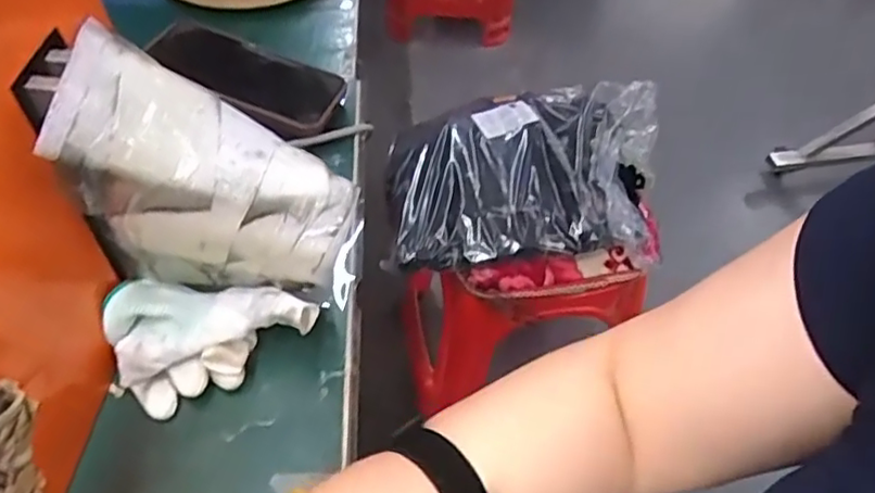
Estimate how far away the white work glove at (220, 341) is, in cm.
39.5
